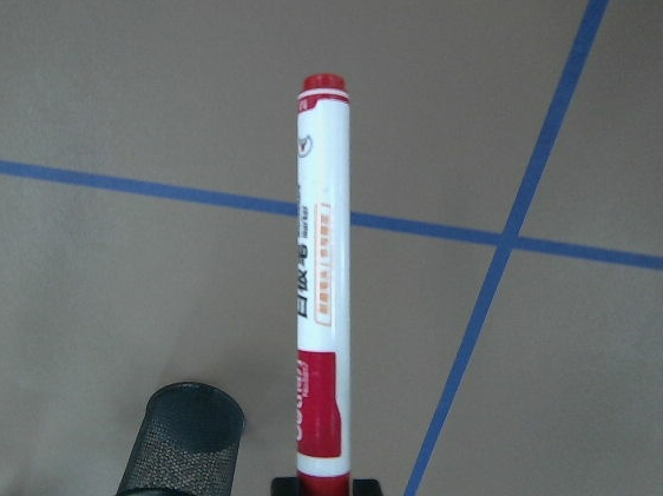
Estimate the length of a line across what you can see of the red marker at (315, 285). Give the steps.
True size ≈ 1.3 cm
Edges: (297, 285), (348, 285)
Apparent size = 348 - 297 = 51 px
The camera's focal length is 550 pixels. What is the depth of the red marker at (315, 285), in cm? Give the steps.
Distance = focal length × true size / apparent size = 550 × 1.3 / 51 = 14.0 cm
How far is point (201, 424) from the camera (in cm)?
41.2
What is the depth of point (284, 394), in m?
0.439
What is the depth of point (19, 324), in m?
0.423
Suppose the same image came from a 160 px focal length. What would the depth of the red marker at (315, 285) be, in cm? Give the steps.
Distance = focal length × true size / apparent size = 160 × 1.3 / 51 = 4.1 cm
